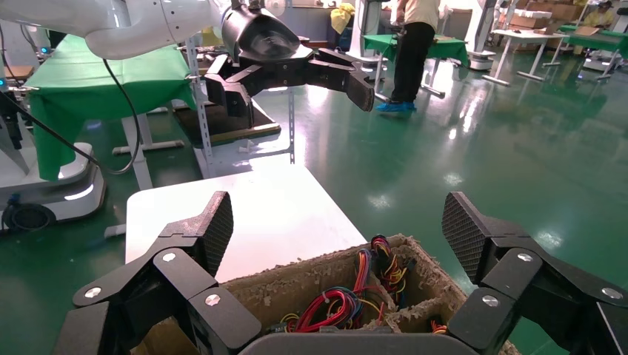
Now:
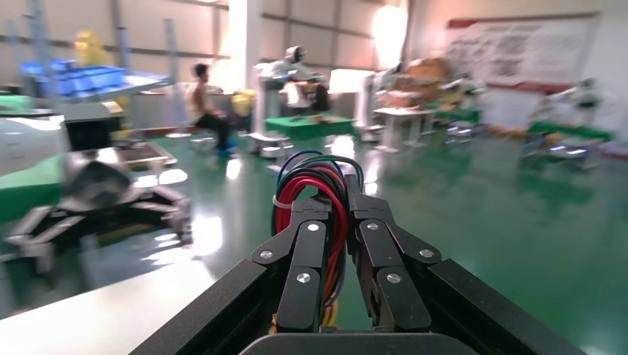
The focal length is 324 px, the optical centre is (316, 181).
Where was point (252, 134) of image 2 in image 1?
[348, 53]
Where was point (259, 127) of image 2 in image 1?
[355, 46]
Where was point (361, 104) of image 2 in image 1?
[475, 24]
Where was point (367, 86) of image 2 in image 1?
[484, 2]
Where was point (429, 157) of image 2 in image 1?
[548, 93]
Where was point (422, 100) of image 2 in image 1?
[552, 22]
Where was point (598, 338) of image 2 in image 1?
out of view
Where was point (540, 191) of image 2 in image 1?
out of view
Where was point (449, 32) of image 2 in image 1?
out of view
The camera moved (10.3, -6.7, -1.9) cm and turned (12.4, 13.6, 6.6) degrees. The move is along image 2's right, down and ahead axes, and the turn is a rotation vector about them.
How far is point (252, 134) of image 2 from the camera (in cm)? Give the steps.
In image 1: (348, 53)
Lens distortion: small
With the camera's turn undone = (348, 53) rotated by (-12.4, -13.6, -6.6) degrees = (261, 130)
Shift in x = 261 − 252 = 9 px, too small to triangulate
Depth ≈ 401.1 cm
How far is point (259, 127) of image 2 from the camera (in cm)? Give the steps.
In image 1: (355, 46)
Lens distortion: small
With the camera's turn undone = (355, 46) rotated by (-12.4, -13.6, -6.6) degrees = (267, 123)
Shift in x = 267 − 259 = 8 px, too small to triangulate
Depth ≈ 399.6 cm
